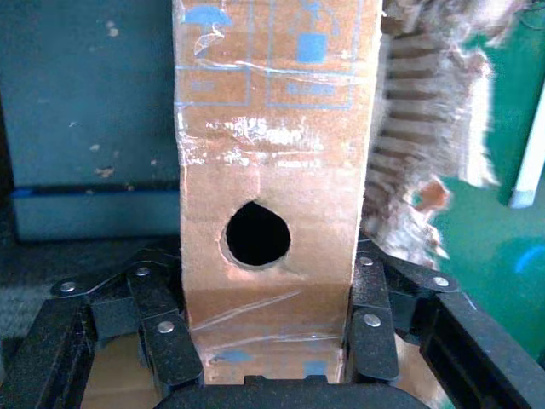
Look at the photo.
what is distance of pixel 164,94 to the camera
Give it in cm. The depth is 26.5 centimeters.
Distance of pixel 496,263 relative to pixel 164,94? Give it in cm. Straight line: 69.6 centimeters.
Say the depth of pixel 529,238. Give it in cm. Roughly 71.4 centimeters.
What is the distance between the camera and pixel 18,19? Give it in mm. Close to 228 millimeters.
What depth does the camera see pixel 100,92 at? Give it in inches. 10.0 inches or so.
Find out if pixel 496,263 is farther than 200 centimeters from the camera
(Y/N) N
